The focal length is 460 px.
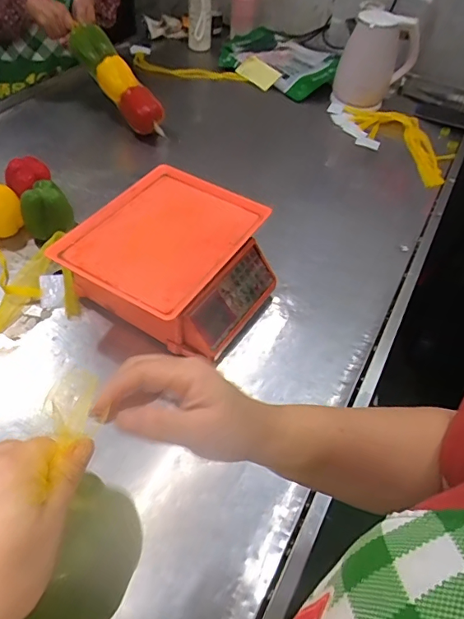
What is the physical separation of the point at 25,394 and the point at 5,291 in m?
0.211

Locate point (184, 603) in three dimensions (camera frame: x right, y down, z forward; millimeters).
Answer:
(-54, 336, 528)

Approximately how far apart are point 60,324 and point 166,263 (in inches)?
8.45

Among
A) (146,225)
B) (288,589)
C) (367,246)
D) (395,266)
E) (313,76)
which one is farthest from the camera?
(313,76)

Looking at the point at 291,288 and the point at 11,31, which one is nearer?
the point at 291,288

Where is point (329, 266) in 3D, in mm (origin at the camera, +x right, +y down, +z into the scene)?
(188, -83, 890)

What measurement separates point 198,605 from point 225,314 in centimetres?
38.7

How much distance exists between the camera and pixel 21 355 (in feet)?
2.364

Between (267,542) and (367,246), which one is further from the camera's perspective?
(367,246)

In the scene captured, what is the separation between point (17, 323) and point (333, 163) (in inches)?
31.92

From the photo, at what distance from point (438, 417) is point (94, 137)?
1134mm

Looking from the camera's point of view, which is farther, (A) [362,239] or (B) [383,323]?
(A) [362,239]

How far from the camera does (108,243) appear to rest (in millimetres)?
724

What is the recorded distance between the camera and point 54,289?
79.7 cm

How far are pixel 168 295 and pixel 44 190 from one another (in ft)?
1.149

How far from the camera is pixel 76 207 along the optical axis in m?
0.985

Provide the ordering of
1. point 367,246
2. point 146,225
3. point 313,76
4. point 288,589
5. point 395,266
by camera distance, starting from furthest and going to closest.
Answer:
point 313,76, point 367,246, point 395,266, point 146,225, point 288,589

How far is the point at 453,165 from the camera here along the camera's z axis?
1.172 meters

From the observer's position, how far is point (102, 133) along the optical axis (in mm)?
1228

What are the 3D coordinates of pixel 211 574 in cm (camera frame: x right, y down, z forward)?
(-2.4, 31.4, 54.8)

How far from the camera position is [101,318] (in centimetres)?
77.2

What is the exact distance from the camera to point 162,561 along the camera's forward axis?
54.9 cm

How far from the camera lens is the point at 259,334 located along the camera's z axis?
30.34 inches
